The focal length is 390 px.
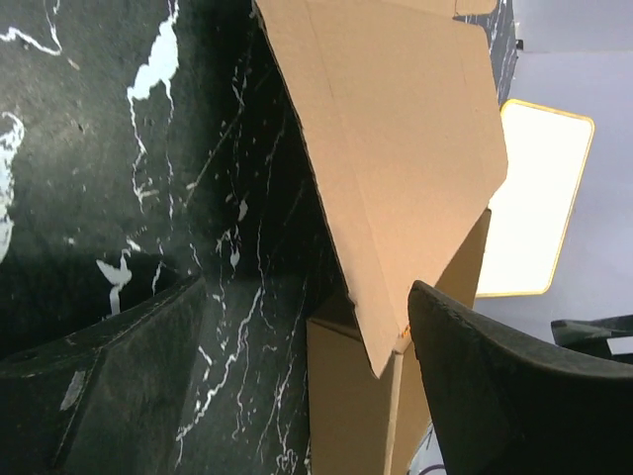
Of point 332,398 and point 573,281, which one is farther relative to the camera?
point 573,281

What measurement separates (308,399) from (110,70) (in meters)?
0.235

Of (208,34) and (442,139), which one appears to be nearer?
(208,34)

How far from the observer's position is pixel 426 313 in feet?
0.409

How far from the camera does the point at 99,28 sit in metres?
0.107

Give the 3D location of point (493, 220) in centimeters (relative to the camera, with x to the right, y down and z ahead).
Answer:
(27.8, -3.0, 58.3)

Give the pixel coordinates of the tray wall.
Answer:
[351, 396]

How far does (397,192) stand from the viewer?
0.738ft

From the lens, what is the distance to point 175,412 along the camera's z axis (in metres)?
0.118

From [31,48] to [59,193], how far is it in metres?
0.036

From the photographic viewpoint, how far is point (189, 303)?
0.130m

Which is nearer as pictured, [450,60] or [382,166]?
[382,166]

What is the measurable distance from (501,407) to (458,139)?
0.956ft

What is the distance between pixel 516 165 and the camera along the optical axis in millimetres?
572

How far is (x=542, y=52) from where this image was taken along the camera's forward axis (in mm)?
759

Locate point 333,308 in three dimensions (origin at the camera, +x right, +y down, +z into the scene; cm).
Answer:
(1.6, 4.4, 25.1)

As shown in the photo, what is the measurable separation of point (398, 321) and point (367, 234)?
0.183 feet

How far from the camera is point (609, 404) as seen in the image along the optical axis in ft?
0.161
